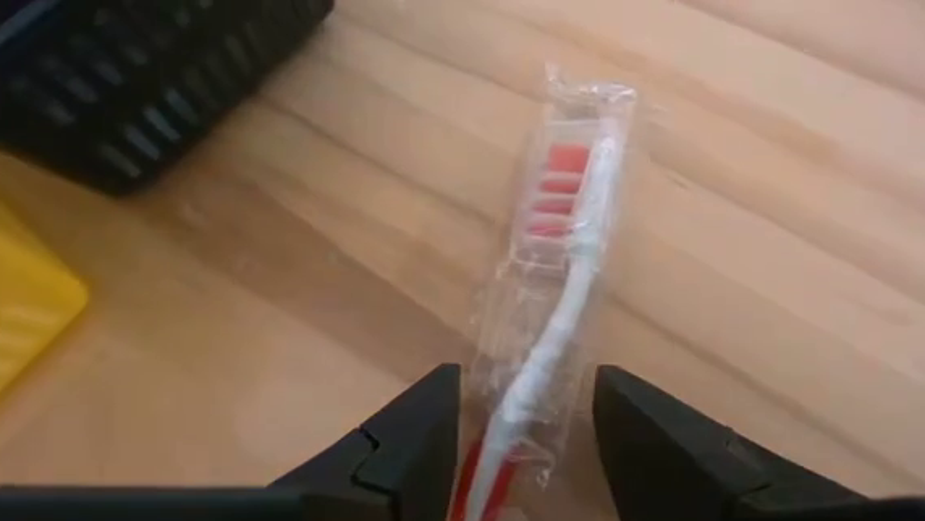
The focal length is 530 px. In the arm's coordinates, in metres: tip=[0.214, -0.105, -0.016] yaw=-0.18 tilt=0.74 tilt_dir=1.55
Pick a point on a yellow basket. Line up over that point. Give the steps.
Yellow basket: at (31, 296)
Spot straight below the gripper: (541, 384)
Offset right in the picture ≈ -0.117 m
Offset up in the picture ≈ 0.020 m
Picture right, in the arm's axes = (cos(yaw), sin(yaw)) = (cos(-0.18), sin(-0.18)) = (0.984, -0.179)
Picture up, in the arm's axes = (-sin(yaw), cos(yaw)) = (0.179, 0.984)
Move = offset right × picture right + offset up × picture up = -0.117 × (0.984, -0.179) + 0.020 × (0.179, 0.984) = (-0.112, 0.041) m
Goal = tip + move = (0.214, -0.105) + (-0.112, 0.041) = (0.102, -0.064) m
Length of the move = √((-0.112)² + 0.041²) = 0.119 m
Lined up already (within 0.02 m)? 0.119 ≥ 0.02, so no
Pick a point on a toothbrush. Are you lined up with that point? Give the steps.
Toothbrush: at (566, 212)
Spot straight below the gripper: (541, 384)
Offset right in the picture ≈ 0.007 m
Offset up in the picture ≈ 0.040 m
Picture right, in the arm's axes = (cos(yaw), sin(yaw)) = (cos(-0.18), sin(-0.18)) = (0.984, -0.179)
Picture up, in the arm's axes = (-sin(yaw), cos(yaw)) = (0.179, 0.984)
Move = offset right × picture right + offset up × picture up = 0.007 × (0.984, -0.179) + 0.040 × (0.179, 0.984) = (0.014, 0.038) m
Goal = tip + move = (0.214, -0.105) + (0.014, 0.038) = (0.228, -0.067) m
Length of the move = √(0.014² + 0.038²) = 0.040 m
Lined up (within 0.02 m)? 0.040 ≥ 0.02, so no
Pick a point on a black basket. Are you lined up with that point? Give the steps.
Black basket: at (110, 78)
Spot straight below the gripper: (541, 384)
Offset right in the picture ≈ -0.087 m
Offset up in the picture ≈ 0.059 m
Picture right, in the arm's axes = (cos(yaw), sin(yaw)) = (cos(-0.18), sin(-0.18)) = (0.984, -0.179)
Picture up, in the arm's axes = (-sin(yaw), cos(yaw)) = (0.179, 0.984)
Move = offset right × picture right + offset up × picture up = -0.087 × (0.984, -0.179) + 0.059 × (0.179, 0.984) = (-0.075, 0.074) m
Goal = tip + move = (0.214, -0.105) + (-0.075, 0.074) = (0.139, -0.031) m
Length of the move = √((-0.075)² + 0.074²) = 0.105 m
Lined up (within 0.02 m)? 0.105 ≥ 0.02, so no
